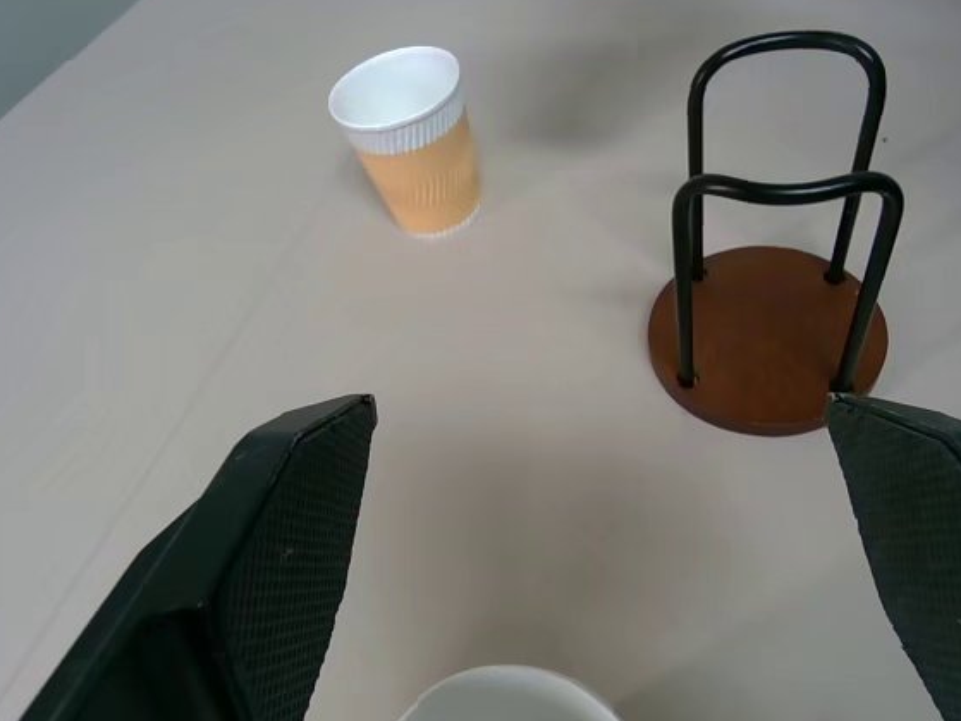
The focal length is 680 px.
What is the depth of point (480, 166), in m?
0.431
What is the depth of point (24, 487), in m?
0.354
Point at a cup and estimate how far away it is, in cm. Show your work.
Location: (422, 166)
Edges: (375, 56), (472, 217)
Apparent size = √((472 - 375)² + (217 - 56)²) = 188 px
Actual size ≈ 10.3 cm
Depth = focal length · actual size / apparent size = 680 · 10.3 / 188 = 37.3 cm
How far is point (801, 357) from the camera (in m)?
0.294
